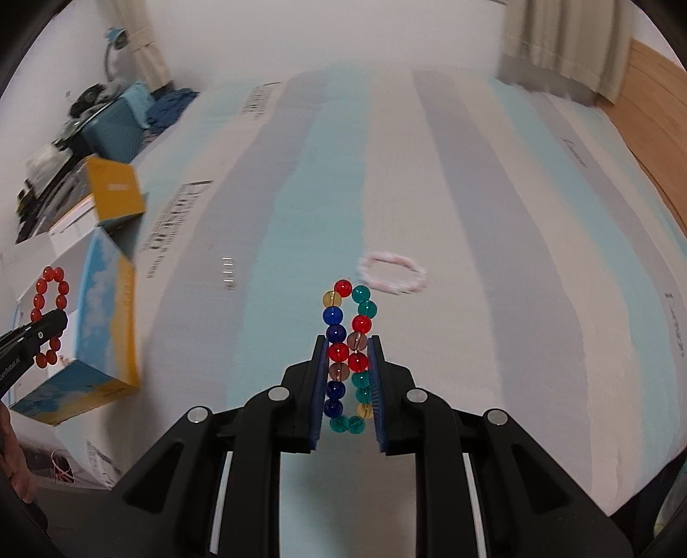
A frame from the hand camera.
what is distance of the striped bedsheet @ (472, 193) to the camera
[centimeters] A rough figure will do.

41 cm

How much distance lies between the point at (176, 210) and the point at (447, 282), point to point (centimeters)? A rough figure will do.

51 cm

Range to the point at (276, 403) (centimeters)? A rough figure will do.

7 cm

